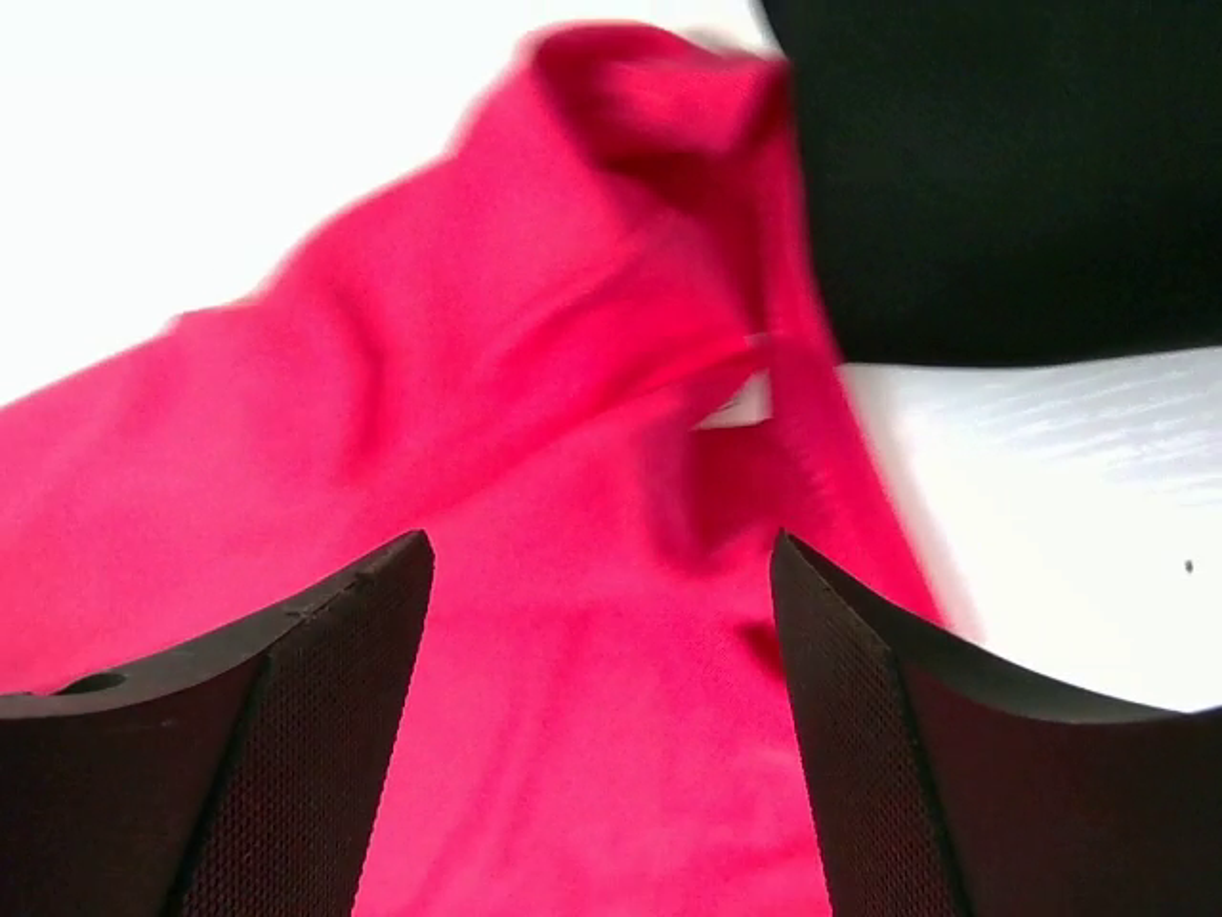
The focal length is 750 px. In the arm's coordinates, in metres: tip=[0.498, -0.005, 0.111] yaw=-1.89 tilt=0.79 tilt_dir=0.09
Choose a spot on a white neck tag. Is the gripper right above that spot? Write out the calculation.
White neck tag: pixel (737, 404)
Where the gripper would land: (710, 477)
Gap right in the picture: about 0.005 m
Gap up in the picture: about 0.022 m
Picture right, in the arm's axes = (cos(yaw), sin(yaw)) = (cos(-1.89), sin(-1.89)) = (-0.314, -0.949)
Picture up, in the arm's axes = (-sin(yaw), cos(yaw)) = (0.949, -0.314)
Move = gap right * picture right + gap up * picture up = 0.005 * (-0.314, -0.949) + 0.022 * (0.949, -0.314) = (0.019, -0.012) m
Target = tip + move = (0.498, -0.005) + (0.019, -0.012) = (0.517, -0.017) m
Length of the move = sqrt(0.019^2 + (-0.012)^2) = 0.022 m
Lined up (within 0.02 m)? 0.022 >= 0.02, so no
